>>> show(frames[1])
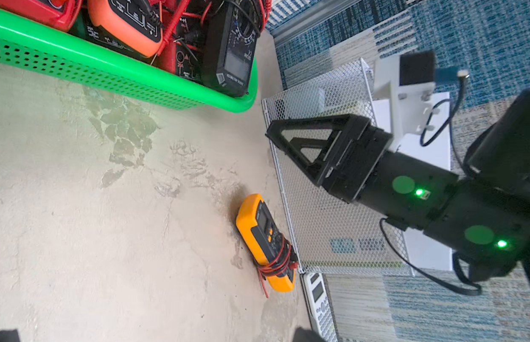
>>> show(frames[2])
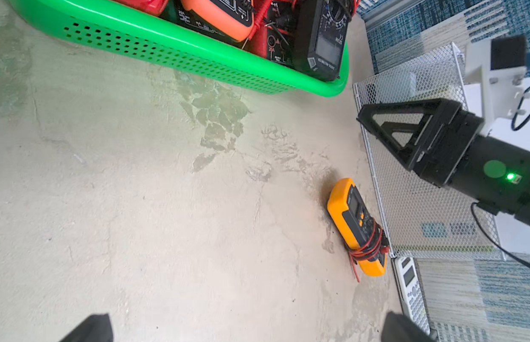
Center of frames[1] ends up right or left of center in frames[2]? right
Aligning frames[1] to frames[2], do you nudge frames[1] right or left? right
